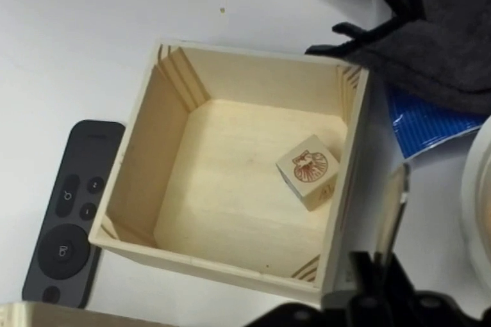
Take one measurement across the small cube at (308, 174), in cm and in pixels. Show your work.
Physical size ≈ 3.1 cm
Opposite edges: (290, 188), (333, 157)
Size in pixels = √((333 − 290)² + (188 − 157)²) = 53 px
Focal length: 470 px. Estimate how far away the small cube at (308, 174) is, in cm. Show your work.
Depth = focal length × physical size ÷ size in pixels = 470 × 3.1 ÷ 53 = 27.5 cm
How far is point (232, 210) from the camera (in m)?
0.311
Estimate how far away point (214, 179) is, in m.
0.319
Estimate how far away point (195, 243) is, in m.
0.310
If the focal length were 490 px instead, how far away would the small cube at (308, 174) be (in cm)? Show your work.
Depth = focal length × physical size ÷ size in pixels = 490 × 3.1 ÷ 53 = 28.7 cm
